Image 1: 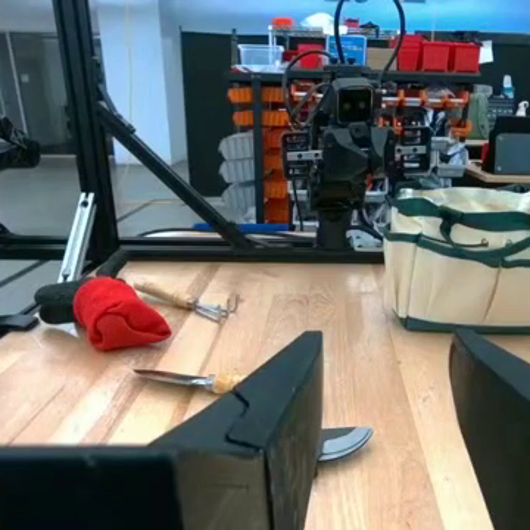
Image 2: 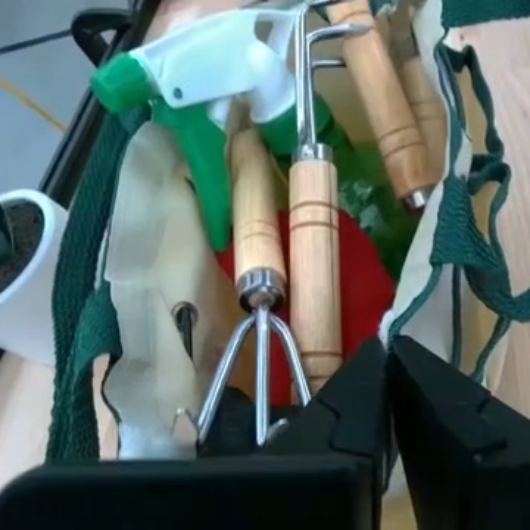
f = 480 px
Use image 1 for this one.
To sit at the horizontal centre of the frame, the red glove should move right.
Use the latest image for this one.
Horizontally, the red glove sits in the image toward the right.
